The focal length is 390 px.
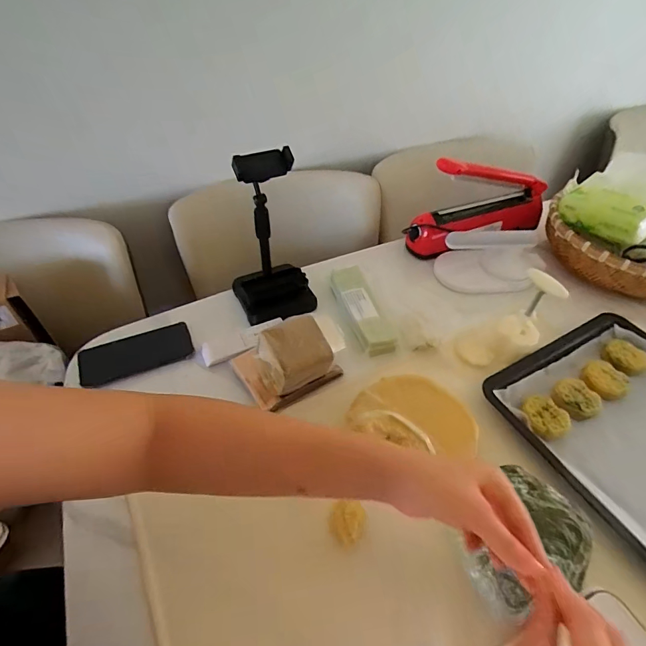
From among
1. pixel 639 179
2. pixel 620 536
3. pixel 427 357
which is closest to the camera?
pixel 620 536

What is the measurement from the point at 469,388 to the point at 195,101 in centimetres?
52.4

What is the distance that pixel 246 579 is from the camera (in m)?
0.410

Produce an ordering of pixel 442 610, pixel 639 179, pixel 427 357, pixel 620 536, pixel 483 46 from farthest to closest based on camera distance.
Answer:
pixel 483 46, pixel 639 179, pixel 427 357, pixel 620 536, pixel 442 610

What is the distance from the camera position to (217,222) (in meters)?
0.774

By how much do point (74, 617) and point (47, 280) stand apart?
1.819ft

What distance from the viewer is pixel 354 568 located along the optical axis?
1.371 ft

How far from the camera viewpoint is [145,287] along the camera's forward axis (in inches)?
32.07

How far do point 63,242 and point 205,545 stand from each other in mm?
600

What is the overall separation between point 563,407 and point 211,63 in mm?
619

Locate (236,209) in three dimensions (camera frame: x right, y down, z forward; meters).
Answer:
(-0.170, -0.226, 0.777)

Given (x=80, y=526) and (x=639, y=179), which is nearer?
(x=80, y=526)

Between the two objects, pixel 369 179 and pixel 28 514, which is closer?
pixel 28 514

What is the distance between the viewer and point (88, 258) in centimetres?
72.7

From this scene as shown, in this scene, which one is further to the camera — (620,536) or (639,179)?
(639,179)

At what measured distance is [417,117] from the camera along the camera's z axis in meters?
1.198

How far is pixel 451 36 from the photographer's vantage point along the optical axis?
867 mm

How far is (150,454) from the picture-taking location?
32.4 centimetres

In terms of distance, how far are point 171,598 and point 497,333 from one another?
0.537m

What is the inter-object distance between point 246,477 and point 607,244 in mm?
720

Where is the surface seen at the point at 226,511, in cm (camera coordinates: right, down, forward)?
(-10.5, 20.5, 42.7)

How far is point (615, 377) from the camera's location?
1.883ft

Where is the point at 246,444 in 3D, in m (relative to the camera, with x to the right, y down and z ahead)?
(-0.066, 0.106, 0.342)
